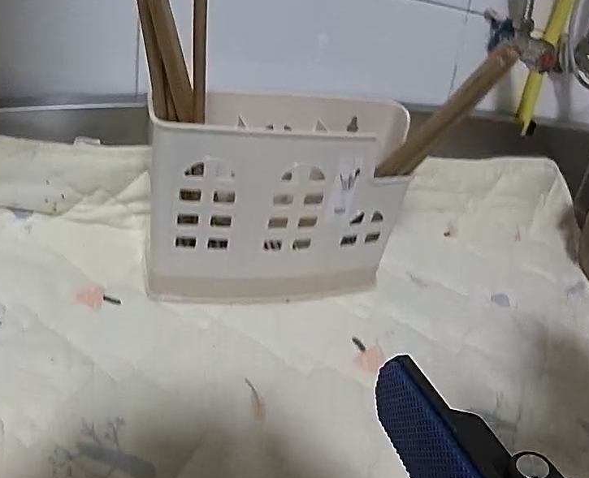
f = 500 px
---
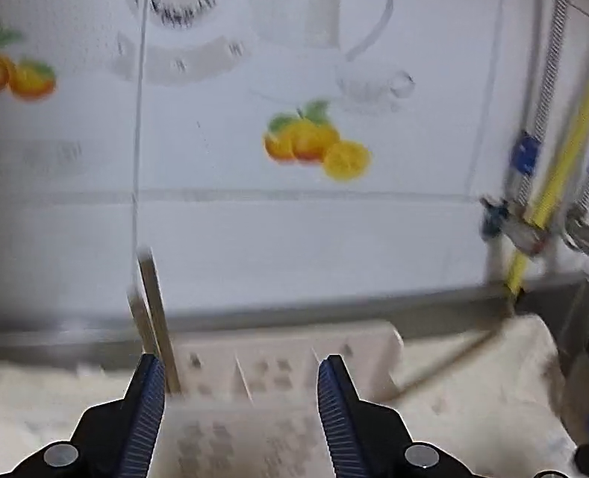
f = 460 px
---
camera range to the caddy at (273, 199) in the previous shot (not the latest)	31 centimeters
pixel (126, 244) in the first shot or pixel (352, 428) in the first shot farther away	pixel (126, 244) in the first shot
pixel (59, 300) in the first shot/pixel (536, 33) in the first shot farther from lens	pixel (536, 33) in the first shot
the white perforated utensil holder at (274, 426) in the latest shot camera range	27 centimeters
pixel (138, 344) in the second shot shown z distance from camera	34 centimeters
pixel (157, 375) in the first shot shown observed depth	29 centimeters
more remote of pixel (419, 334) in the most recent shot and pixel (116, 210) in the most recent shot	pixel (419, 334) in the most recent shot
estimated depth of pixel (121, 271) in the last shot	34 centimeters
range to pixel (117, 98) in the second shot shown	28 centimeters
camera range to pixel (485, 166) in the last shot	43 centimeters
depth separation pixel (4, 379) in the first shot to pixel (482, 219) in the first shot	27 centimeters
